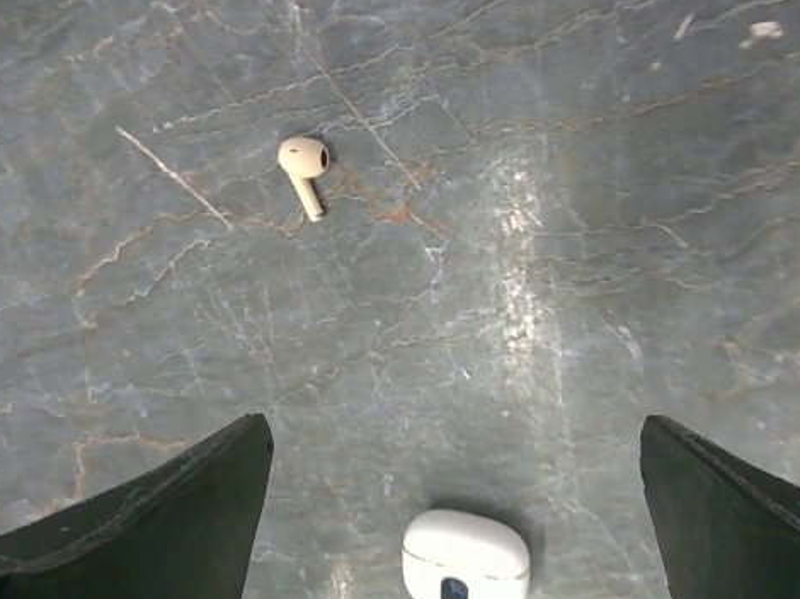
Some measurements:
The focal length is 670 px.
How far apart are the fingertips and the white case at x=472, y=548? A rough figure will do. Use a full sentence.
The separation between the fingertips and the white case at x=472, y=548 measures 13 centimetres.
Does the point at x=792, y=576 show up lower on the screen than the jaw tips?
Yes.
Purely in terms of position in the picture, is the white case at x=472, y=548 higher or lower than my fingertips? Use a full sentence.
The white case at x=472, y=548 is lower in the picture.
